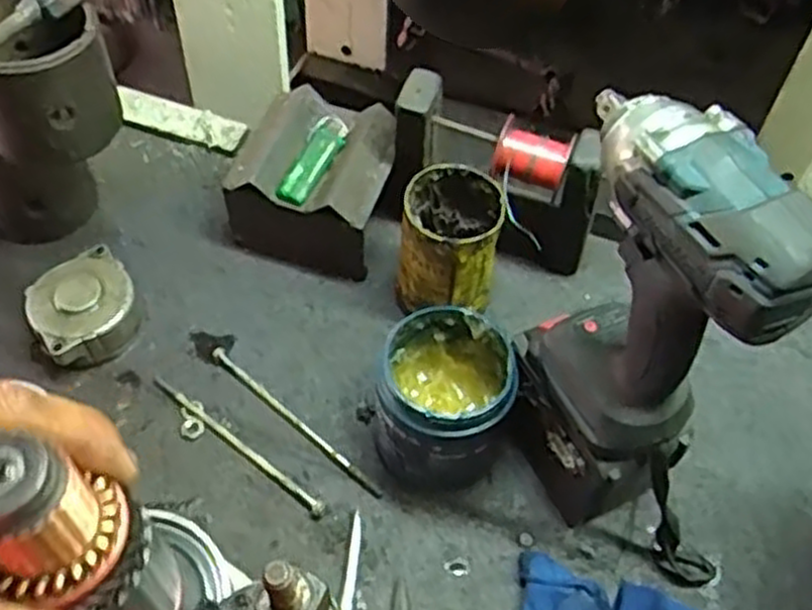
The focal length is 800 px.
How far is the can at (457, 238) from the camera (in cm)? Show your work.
Opposite edges: (450, 163), (450, 305)
Real span ≈ 11.1 cm
Span in the image = 305 − 163 = 142 px
Distance from the camera = focal length × real span ÷ span in the image = 800 × 11.1 ÷ 142 = 62.5 cm
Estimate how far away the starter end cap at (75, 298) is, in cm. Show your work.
Opposite edges: (32, 334), (132, 281)
Real span ≈ 8.7 cm
Span in the image = √((132 − 32)² + (334 − 281)²) = 113 px
Distance from the camera = focal length × real span ÷ span in the image = 800 × 8.7 ÷ 113 = 61.6 cm
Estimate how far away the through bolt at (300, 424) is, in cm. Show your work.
Opposite edges: (214, 351), (380, 497)
Real span ≈ 16.3 cm
Span in the image = √((380 − 214)² + (497 − 351)²) = 221 px
Distance from the camera = focal length × real span ÷ span in the image = 800 × 16.3 ÷ 221 = 59.0 cm
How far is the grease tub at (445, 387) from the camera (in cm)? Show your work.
Opposite edges: (446, 305), (446, 490)
Real span ≈ 12.7 cm
Span in the image = 490 − 305 = 185 px
Distance from the camera = focal length × real span ÷ span in the image = 800 × 12.7 ÷ 185 = 54.9 cm
